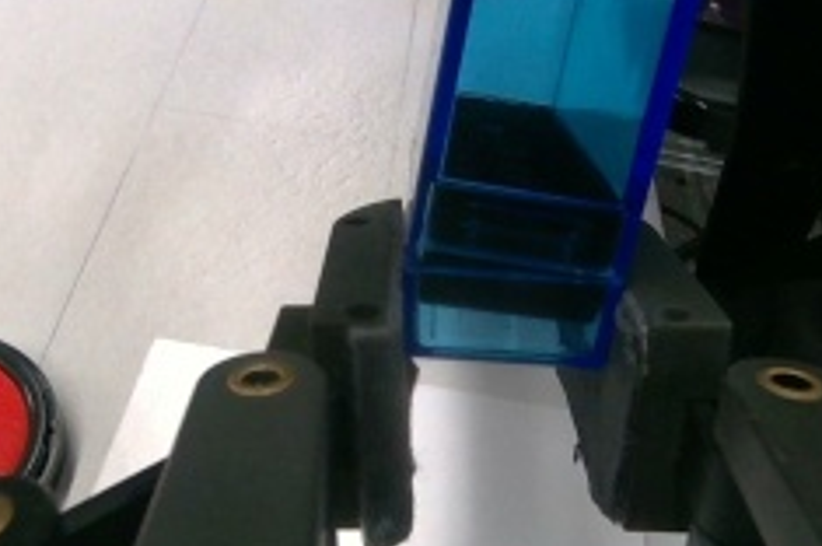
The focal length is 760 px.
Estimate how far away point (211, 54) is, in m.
0.308
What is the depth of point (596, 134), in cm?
8.9
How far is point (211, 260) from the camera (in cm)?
24.4
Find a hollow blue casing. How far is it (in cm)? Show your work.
Pixel: (550, 131)
Opposite edges: (433, 112), (660, 153)
Size in pixels = sqrt((660 - 433)^2 + (153 - 112)^2) = 231 px
Physical size: about 2.7 cm
Depth = focal length * physical size / size in pixels = 760 * 2.7 / 231 = 8.9 cm
